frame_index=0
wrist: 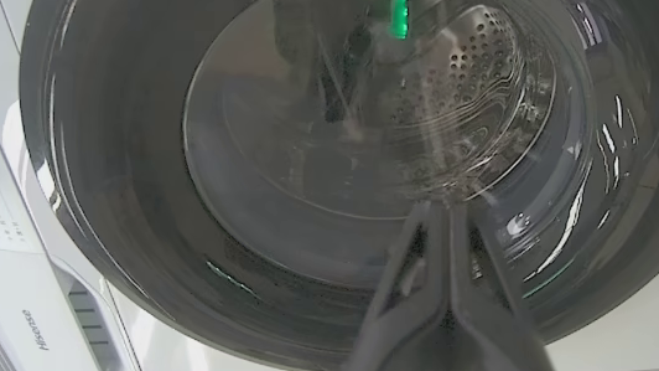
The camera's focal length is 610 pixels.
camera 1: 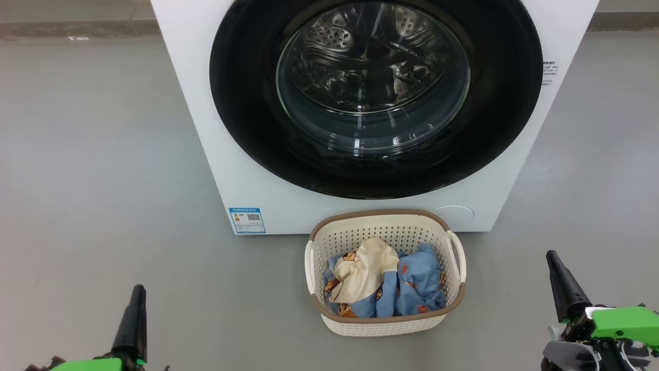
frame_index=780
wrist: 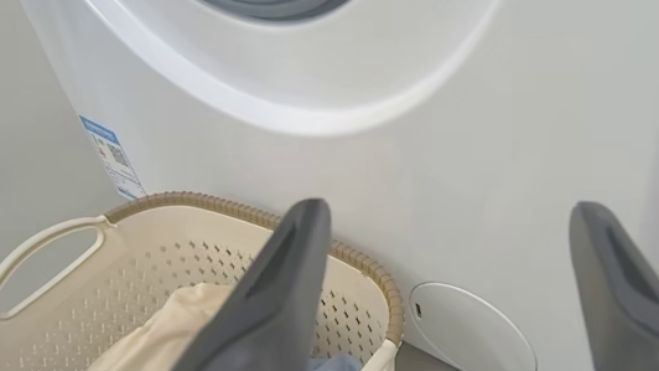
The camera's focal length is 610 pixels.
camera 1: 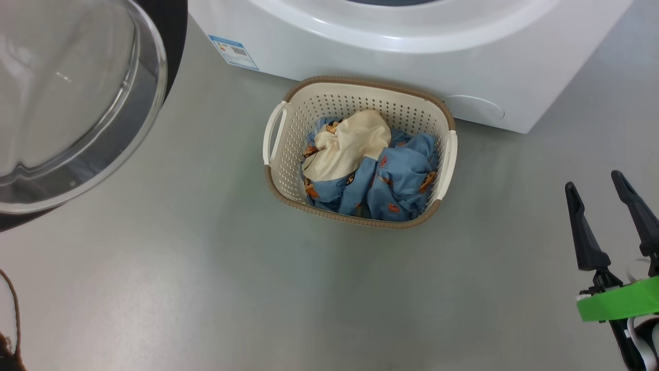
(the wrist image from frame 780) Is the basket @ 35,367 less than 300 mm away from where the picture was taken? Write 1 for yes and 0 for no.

0

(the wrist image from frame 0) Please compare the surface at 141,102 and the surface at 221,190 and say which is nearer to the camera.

The surface at 141,102 is nearer.

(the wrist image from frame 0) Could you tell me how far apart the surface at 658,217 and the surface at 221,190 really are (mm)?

Approximately 340 mm.

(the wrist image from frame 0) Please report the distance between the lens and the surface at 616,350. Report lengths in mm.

589 mm, roughly.

